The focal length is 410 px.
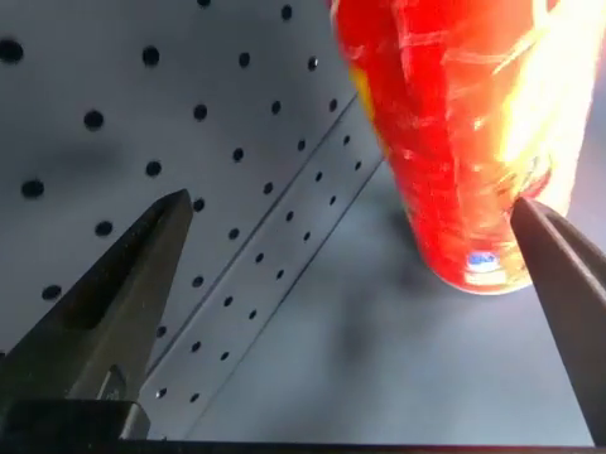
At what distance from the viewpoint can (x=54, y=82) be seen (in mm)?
110

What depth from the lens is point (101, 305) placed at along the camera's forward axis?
3.49 inches

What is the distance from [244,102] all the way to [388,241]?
0.114 m

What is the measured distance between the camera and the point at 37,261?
0.125 metres

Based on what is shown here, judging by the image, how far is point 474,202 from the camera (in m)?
0.137

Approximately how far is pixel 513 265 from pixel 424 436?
8.4 cm

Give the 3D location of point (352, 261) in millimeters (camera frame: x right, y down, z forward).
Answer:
(29, 19, 234)

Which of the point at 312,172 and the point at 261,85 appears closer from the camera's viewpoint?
the point at 261,85

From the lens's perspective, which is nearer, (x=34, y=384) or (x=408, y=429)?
(x=34, y=384)

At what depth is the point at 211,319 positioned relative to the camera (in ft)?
0.641

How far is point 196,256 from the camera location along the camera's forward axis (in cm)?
17.3

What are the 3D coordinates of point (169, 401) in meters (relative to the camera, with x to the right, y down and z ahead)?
(-0.061, 0.081, 0.196)

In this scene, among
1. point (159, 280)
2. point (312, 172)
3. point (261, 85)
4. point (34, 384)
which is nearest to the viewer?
point (34, 384)

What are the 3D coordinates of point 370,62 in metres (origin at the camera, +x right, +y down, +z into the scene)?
(0.017, -0.041, 0.105)

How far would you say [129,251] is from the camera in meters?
0.100

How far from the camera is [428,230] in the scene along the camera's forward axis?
0.544 ft

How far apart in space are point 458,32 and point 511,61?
0.052 feet

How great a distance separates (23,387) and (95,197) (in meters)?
0.073

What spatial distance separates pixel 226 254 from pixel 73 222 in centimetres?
6.8

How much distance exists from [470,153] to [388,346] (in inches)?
4.70

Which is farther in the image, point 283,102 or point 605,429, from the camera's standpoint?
point 283,102

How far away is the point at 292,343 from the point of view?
22.4 cm

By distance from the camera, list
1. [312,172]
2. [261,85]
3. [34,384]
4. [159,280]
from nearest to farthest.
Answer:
[34,384] < [159,280] < [261,85] < [312,172]
